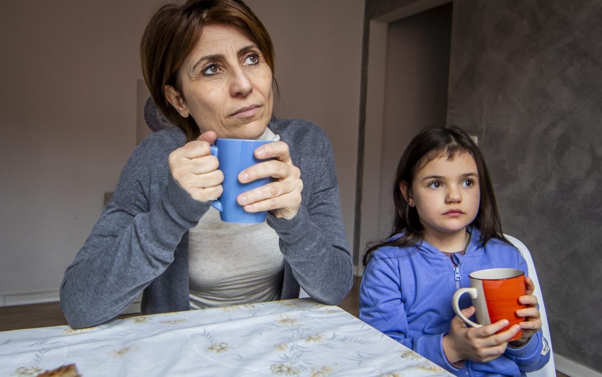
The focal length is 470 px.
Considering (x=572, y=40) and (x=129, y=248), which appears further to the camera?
(x=572, y=40)

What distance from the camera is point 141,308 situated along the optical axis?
3.64 ft

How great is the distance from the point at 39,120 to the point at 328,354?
3158mm

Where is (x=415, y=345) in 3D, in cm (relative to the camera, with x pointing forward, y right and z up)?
(100, 24, -33)

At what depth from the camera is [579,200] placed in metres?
2.30

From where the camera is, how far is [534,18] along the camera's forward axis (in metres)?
2.50

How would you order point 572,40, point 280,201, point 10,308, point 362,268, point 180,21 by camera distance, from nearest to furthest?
point 280,201
point 180,21
point 572,40
point 10,308
point 362,268

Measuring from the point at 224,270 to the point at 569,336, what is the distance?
2096mm

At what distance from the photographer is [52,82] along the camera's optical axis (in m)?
3.15

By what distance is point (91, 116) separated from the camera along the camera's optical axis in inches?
128

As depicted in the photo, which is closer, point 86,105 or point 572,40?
point 572,40

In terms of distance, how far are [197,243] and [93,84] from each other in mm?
2641

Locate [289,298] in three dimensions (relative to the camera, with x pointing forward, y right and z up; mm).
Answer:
(1073, -27, -250)

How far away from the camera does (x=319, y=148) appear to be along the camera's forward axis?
107 centimetres

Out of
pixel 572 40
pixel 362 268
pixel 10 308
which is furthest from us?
pixel 362 268

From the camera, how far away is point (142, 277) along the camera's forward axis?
73 cm

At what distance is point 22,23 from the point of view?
3037 millimetres

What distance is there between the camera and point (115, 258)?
2.41ft

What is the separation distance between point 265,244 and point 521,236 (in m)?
2.04

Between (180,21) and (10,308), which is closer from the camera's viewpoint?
(180,21)

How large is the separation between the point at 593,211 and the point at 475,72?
1.07 meters

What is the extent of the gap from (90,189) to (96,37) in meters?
1.05

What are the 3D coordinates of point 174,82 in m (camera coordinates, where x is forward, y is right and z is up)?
(0.98, -0.26, 0.22)
